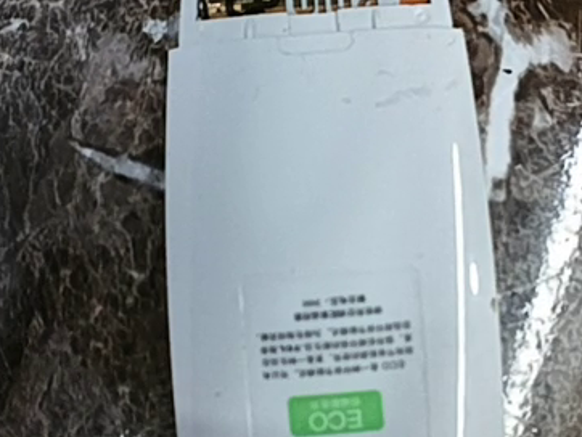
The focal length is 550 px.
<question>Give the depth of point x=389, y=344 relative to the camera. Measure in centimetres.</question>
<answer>The depth is 8.4 cm.</answer>
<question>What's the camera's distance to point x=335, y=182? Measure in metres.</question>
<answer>Roughly 0.089 m.</answer>
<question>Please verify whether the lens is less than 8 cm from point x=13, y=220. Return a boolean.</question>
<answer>False</answer>
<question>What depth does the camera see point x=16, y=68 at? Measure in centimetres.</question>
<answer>It's about 11.8 cm away.</answer>
